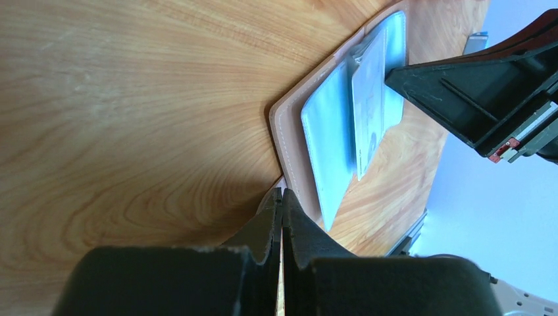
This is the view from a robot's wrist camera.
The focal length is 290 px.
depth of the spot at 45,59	64 mm
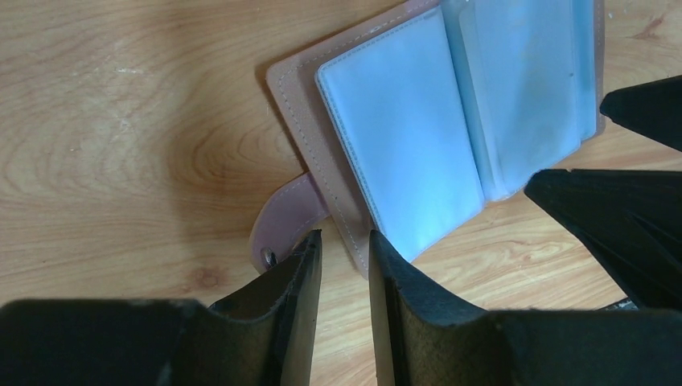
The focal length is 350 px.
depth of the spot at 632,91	152 mm
